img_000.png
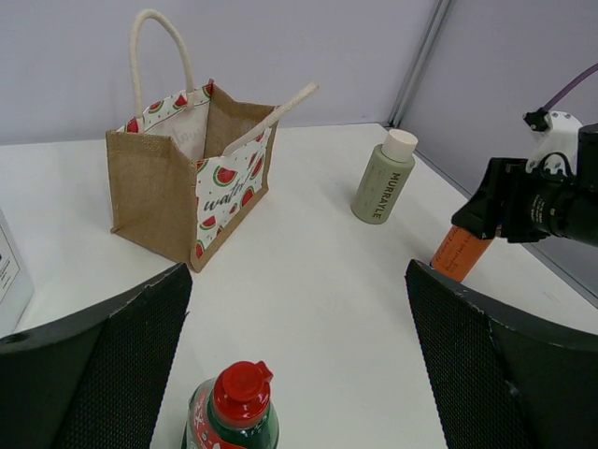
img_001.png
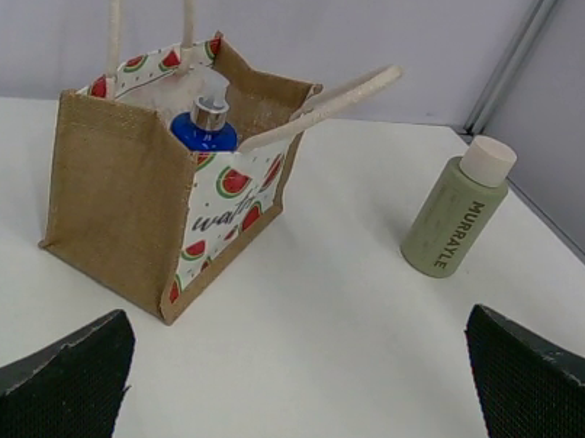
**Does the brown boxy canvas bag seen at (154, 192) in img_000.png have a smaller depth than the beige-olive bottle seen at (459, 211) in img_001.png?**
yes

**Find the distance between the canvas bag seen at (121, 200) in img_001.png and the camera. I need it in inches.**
17.4 in

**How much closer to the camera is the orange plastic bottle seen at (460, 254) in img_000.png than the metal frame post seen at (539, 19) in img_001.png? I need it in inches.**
14.4 in

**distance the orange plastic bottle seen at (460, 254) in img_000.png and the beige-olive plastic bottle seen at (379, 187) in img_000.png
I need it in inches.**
6.2 in

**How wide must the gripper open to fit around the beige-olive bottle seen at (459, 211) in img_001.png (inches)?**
2.6 in

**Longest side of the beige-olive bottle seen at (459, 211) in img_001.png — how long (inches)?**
6.3 in

